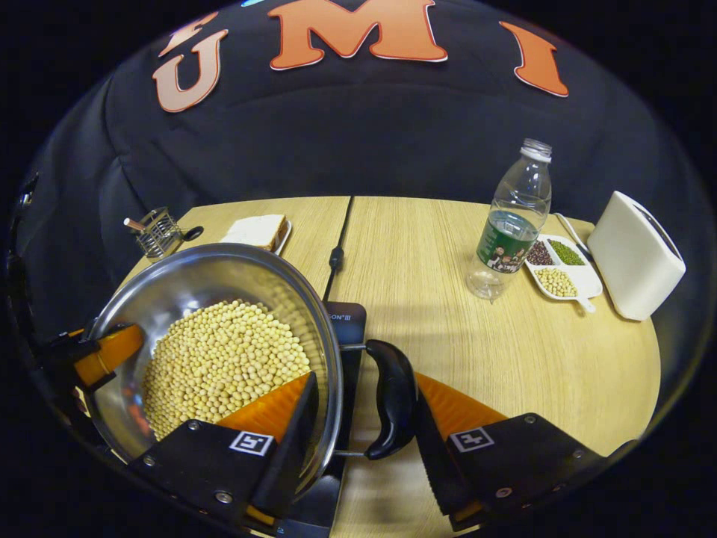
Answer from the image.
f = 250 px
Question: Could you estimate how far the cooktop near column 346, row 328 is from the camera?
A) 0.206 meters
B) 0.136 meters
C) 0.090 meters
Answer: A)

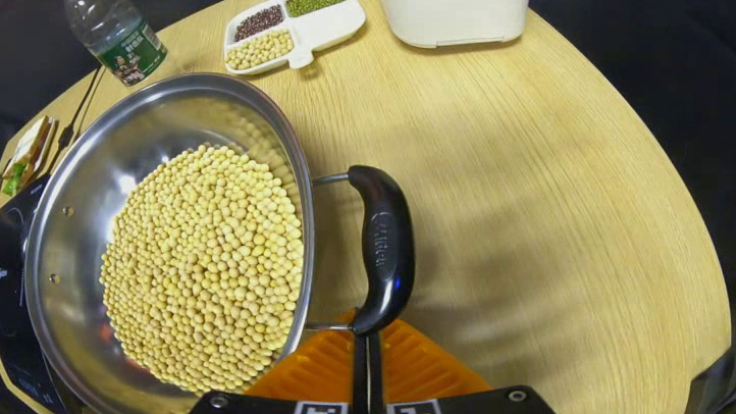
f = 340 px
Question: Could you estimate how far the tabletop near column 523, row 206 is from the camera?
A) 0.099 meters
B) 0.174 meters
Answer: B)

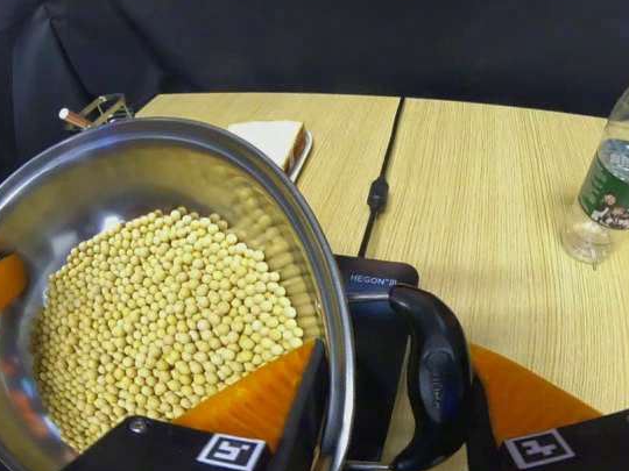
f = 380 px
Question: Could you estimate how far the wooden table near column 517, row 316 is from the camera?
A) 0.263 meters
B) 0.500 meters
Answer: A)

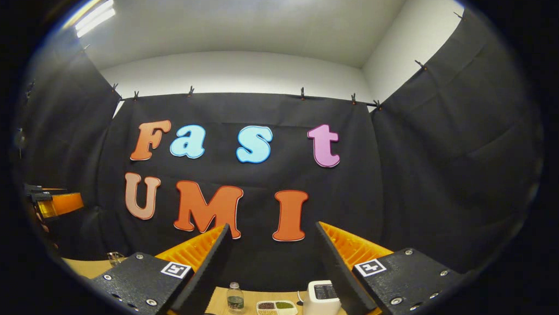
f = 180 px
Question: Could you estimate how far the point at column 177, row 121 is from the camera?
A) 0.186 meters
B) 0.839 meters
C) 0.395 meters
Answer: B)

